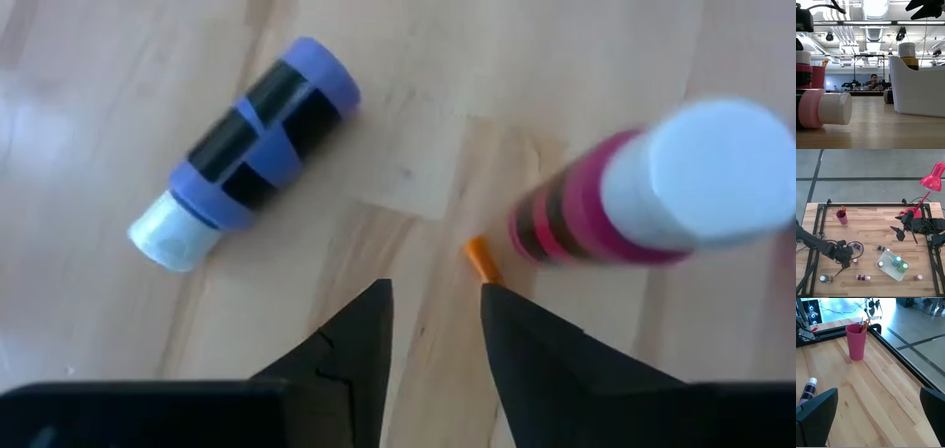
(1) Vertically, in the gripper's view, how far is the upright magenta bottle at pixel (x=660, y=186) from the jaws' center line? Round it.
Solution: 4 centimetres up.
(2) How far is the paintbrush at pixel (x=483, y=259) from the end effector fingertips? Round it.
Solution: Around 6 centimetres.
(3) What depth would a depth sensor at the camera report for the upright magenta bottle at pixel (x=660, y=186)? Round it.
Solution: Around 7 centimetres.
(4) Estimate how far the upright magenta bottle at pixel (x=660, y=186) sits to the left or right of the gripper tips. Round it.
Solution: 4 centimetres to the right.
